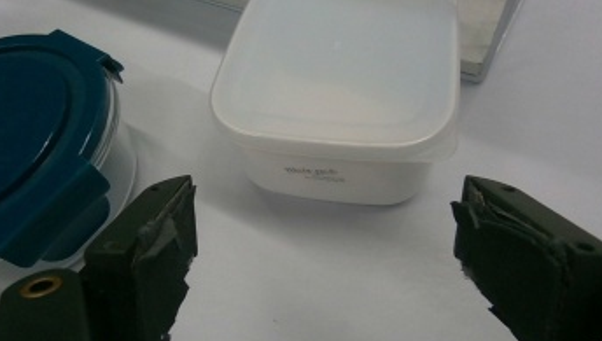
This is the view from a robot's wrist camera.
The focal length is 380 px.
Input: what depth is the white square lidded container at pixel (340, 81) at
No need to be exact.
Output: Approximately 176 mm
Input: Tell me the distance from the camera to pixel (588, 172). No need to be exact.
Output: Approximately 207 mm
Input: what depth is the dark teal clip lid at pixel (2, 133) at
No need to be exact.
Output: Approximately 177 mm
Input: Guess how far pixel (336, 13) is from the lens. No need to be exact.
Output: Approximately 201 mm
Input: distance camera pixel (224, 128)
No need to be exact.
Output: Approximately 171 mm
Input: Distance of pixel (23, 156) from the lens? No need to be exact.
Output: Approximately 168 mm
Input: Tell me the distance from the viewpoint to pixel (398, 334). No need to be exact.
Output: Approximately 175 mm
